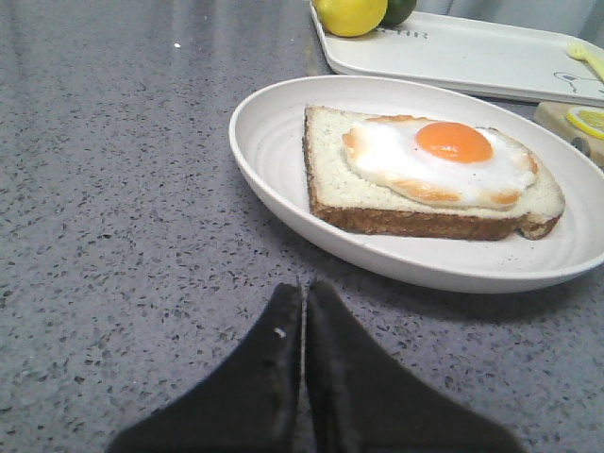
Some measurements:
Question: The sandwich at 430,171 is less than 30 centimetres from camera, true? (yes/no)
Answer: yes

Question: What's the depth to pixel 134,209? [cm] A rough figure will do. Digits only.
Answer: 21

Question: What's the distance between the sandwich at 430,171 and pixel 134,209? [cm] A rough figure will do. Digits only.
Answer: 14

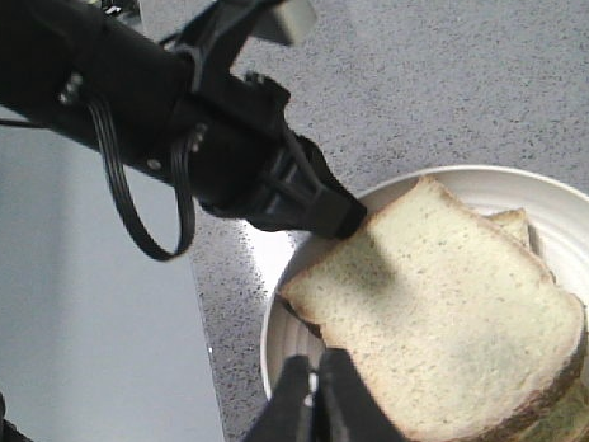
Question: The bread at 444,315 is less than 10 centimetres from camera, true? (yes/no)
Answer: no

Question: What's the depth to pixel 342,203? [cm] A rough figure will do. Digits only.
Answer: 28

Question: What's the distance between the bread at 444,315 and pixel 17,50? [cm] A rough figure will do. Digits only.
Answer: 21

